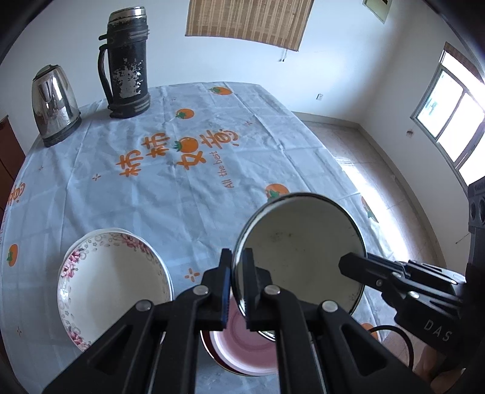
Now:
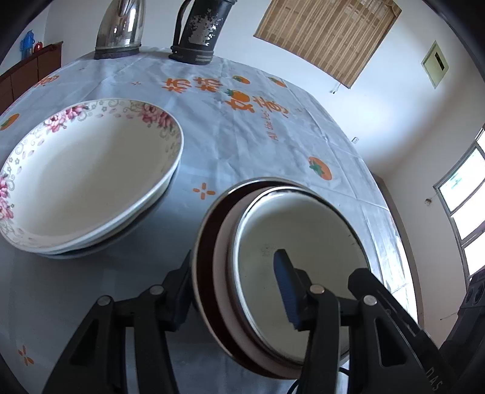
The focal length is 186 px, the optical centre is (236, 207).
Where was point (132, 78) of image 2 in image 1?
[90, 170]
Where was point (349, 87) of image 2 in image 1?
[296, 50]
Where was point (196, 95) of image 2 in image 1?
[150, 168]
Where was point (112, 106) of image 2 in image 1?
[98, 240]
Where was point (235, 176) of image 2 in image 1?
[208, 251]
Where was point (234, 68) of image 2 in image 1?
[174, 97]
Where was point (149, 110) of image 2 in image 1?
[128, 239]
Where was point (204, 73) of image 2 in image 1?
[148, 126]
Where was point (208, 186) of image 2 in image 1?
[193, 270]
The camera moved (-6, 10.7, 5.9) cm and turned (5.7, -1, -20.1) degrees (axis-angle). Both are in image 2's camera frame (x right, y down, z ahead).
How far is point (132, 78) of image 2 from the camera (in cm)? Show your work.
Match in image 1: (90, 170)
Lens distortion: too large to triangulate
Depth by eye ≈ 26.2 cm
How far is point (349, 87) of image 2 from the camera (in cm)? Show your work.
Match in image 1: (296, 50)
Lens distortion: too large to triangulate
Depth by eye ≈ 146.5 cm
